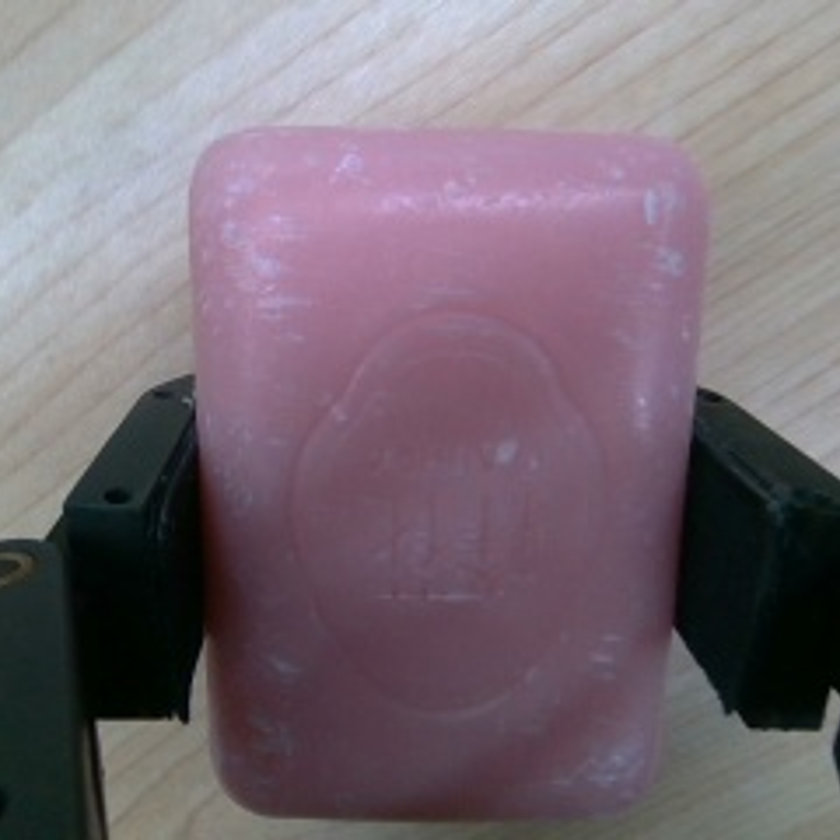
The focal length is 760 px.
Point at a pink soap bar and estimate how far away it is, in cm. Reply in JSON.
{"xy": [446, 271], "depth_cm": 6.9}
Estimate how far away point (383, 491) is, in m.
0.072
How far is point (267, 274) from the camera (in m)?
0.069
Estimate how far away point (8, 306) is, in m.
0.110
